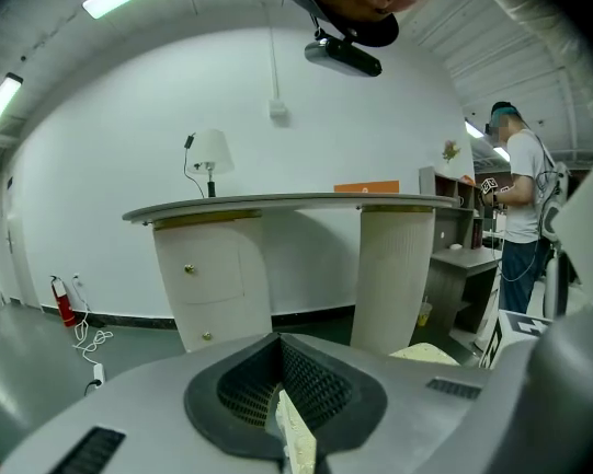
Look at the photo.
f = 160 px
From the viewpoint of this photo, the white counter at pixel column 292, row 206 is 0.426 meters away.
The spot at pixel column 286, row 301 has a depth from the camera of 0.996 meters.
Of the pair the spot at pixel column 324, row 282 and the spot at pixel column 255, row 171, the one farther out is the spot at pixel column 324, row 282.
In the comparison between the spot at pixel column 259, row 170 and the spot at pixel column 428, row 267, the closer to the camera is the spot at pixel column 428, row 267.
